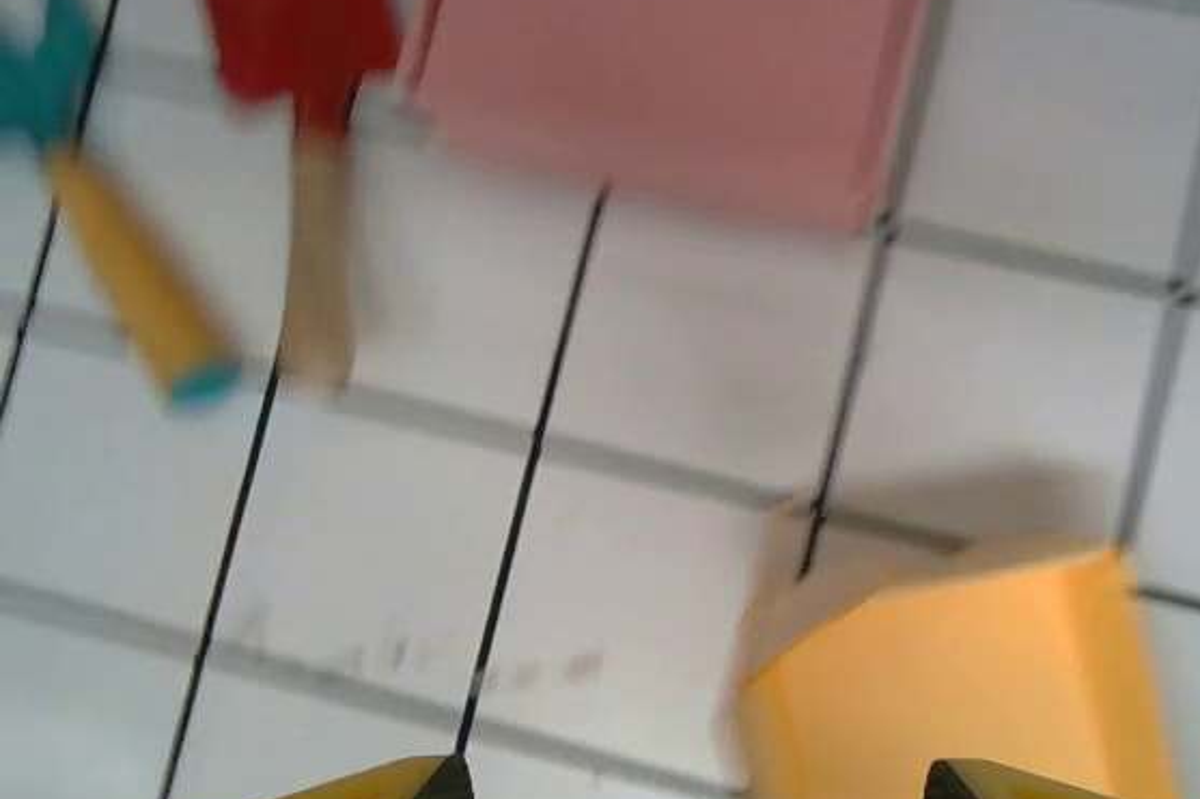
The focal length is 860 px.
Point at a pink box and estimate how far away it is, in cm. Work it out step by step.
Pixel: (720, 85)
Edges: (420, 4), (901, 102)
Apparent size = sqrt((901 - 420)^2 + (102 - 4)^2) = 491 px
Physical size: about 15.2 cm
Distance = focal length * physical size / apparent size = 860 * 15.2 / 491 = 26.6 cm
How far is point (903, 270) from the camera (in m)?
0.29
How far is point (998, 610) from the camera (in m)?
0.28
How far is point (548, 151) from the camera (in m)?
0.28
